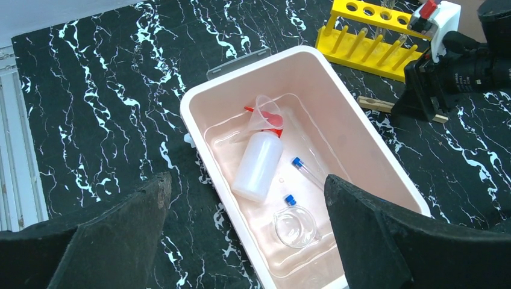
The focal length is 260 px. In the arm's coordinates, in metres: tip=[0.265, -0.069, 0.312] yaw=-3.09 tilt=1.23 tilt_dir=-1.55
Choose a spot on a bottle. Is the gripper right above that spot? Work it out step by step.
Bottle: at (265, 147)
Spot straight below the gripper: (238, 209)
Error right in the picture ≈ 0.044 m
Error up in the picture ≈ 0.109 m
Picture right, in the arm's axes = (cos(yaw), sin(yaw)) = (cos(-3.09), sin(-3.09)) = (-0.999, -0.052)
Picture up, in the arm's axes = (-sin(yaw), cos(yaw)) = (0.052, -0.999)
Move = error right * picture right + error up * picture up = 0.044 * (-0.999, -0.052) + 0.109 * (0.052, -0.999) = (-0.038, -0.111) m
Target = tip + move = (0.265, -0.069) + (-0.038, -0.111) = (0.227, -0.180) m
Distance to move = sqrt((-0.038)^2 + (-0.111)^2) = 0.117 m
Lined up (within 0.02 m)? 0.117 >= 0.02, so no
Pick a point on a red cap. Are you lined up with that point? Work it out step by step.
Red cap: at (273, 118)
Spot straight below the gripper: (238, 209)
Error right in the picture ≈ 0.059 m
Error up in the picture ≈ 0.161 m
Picture right, in the arm's axes = (cos(yaw), sin(yaw)) = (cos(-3.09), sin(-3.09)) = (-0.999, -0.052)
Picture up, in the arm's axes = (-sin(yaw), cos(yaw)) = (0.052, -0.999)
Move = error right * picture right + error up * picture up = 0.059 * (-0.999, -0.052) + 0.161 * (0.052, -0.999) = (-0.051, -0.164) m
Target = tip + move = (0.265, -0.069) + (-0.051, -0.164) = (0.214, -0.233) m
Distance to move = sqrt((-0.051)^2 + (-0.164)^2) = 0.172 m
Lined up (within 0.02 m)? 0.172 >= 0.02, so no
